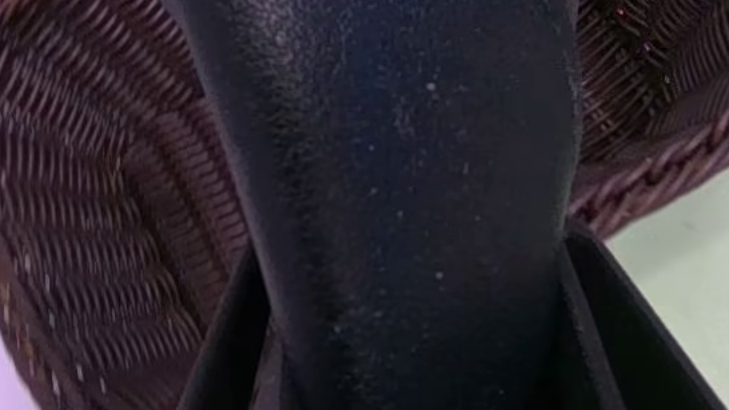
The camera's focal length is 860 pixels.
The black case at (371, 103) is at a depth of 7.7 centimeters.
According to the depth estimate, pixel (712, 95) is 31.3 centimeters from the camera.
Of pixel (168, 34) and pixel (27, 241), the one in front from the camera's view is pixel (27, 241).
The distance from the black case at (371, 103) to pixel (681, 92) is 30.9 centimeters.
